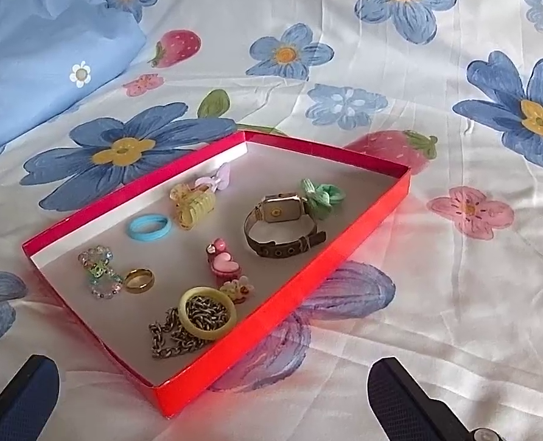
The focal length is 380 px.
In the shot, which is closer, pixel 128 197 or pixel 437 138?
pixel 128 197

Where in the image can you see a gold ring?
(138, 280)

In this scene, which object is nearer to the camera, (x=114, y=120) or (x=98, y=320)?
(x=98, y=320)

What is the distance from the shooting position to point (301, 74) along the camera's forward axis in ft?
1.871

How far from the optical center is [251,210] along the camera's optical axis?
0.305 metres

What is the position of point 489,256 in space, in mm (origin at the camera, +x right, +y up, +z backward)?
(173, -24, -258)

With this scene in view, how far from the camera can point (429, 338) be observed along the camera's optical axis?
0.648 ft

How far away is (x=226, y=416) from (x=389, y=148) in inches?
13.70

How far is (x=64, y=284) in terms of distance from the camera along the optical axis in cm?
25.9

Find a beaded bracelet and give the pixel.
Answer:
[98,272]

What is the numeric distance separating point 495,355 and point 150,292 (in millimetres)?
232

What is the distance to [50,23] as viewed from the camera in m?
0.628

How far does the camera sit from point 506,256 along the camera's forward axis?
0.257 meters

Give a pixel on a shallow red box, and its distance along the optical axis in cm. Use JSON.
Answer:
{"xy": [299, 295], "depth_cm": 22.1}

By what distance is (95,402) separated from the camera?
0.517 feet

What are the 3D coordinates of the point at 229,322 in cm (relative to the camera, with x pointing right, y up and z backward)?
(-2.4, -6.0, -21.2)

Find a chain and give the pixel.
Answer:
[178,334]

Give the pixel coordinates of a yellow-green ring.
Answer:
(207, 311)

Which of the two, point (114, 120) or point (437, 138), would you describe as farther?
point (114, 120)

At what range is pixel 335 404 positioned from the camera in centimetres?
16.4

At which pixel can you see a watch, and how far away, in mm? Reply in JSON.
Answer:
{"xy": [278, 222], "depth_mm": 315}

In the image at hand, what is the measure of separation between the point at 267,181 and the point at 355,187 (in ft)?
0.289

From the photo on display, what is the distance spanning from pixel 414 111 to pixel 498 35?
229 mm
